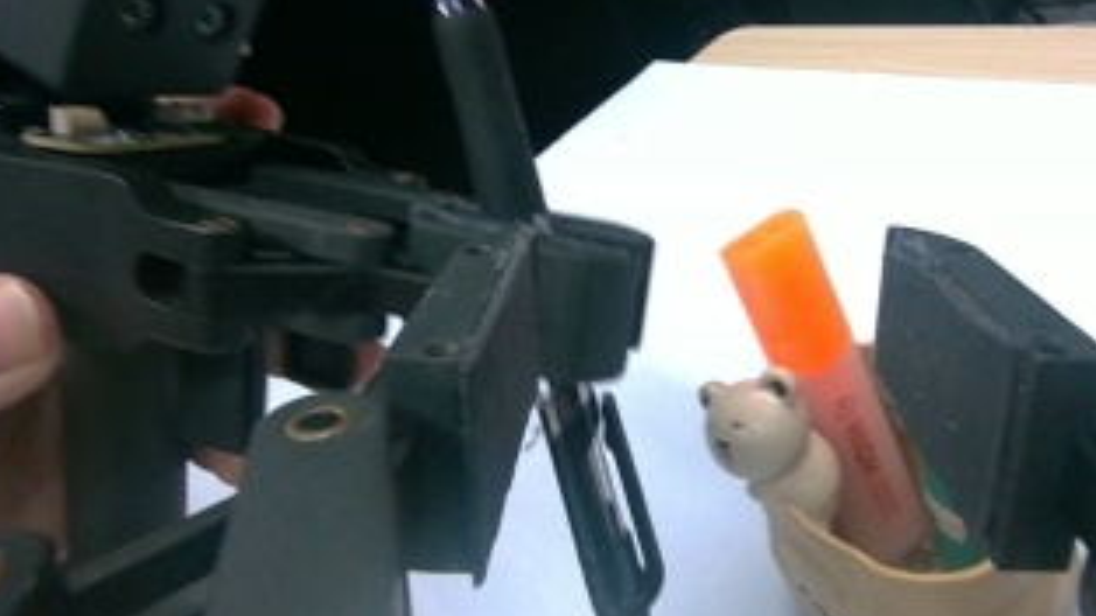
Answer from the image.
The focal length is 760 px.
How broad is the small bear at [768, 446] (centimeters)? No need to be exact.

2 centimeters

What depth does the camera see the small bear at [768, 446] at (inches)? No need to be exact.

Maybe 7 inches.

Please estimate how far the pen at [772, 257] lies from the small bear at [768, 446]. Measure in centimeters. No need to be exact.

Estimated: 5 centimeters.

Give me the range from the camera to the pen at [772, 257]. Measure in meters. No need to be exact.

Estimated at 0.19 meters.

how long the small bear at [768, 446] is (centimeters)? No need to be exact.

Roughly 3 centimeters.

